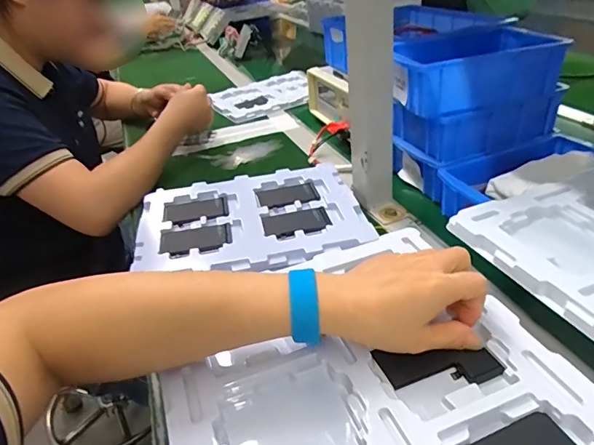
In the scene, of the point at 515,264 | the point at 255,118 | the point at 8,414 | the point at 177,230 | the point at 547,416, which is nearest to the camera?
the point at 8,414

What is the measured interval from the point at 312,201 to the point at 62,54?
604 millimetres

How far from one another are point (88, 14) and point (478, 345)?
758 millimetres

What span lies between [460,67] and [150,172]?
1.476ft

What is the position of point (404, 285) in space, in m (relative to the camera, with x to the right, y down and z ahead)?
(0.077, 0.045, 0.327)

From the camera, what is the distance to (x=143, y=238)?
54.4 cm

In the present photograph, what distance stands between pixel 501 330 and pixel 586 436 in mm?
91

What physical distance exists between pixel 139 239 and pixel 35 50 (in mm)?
540

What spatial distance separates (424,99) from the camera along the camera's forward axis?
533 mm

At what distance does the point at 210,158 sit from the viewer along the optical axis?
0.811 m

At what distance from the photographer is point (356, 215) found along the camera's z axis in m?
0.561

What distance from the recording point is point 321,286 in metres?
0.327

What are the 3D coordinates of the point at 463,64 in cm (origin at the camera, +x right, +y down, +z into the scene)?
(18.9, -18.0, 51.6)

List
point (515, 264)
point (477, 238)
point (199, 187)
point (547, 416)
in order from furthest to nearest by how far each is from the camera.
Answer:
1. point (199, 187)
2. point (477, 238)
3. point (515, 264)
4. point (547, 416)

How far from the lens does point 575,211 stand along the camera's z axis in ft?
1.448

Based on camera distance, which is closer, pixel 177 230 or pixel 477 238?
pixel 477 238

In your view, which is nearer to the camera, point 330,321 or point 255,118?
point 330,321

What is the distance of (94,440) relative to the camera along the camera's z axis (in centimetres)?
110.7

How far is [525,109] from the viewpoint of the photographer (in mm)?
578

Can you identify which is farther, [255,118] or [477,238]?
[255,118]

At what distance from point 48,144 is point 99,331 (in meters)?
0.425

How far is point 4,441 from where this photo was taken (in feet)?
0.781

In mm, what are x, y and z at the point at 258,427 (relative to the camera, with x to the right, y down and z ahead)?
(-28, 150, 331)
